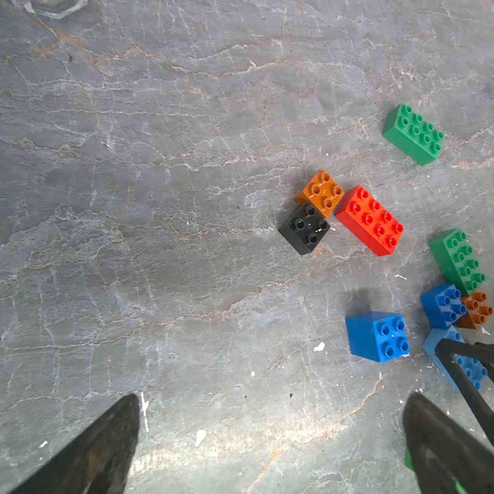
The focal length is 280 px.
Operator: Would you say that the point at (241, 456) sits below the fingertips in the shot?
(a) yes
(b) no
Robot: (a) yes
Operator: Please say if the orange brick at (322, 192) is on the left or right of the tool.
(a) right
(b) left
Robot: (a) right
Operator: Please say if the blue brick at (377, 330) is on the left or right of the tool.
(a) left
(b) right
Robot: (b) right
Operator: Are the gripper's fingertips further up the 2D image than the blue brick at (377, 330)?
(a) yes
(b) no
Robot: (b) no
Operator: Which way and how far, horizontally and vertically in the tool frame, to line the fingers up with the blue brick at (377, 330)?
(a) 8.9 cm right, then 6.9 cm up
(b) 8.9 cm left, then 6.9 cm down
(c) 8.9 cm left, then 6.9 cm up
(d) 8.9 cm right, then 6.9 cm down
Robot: (d) 8.9 cm right, then 6.9 cm down
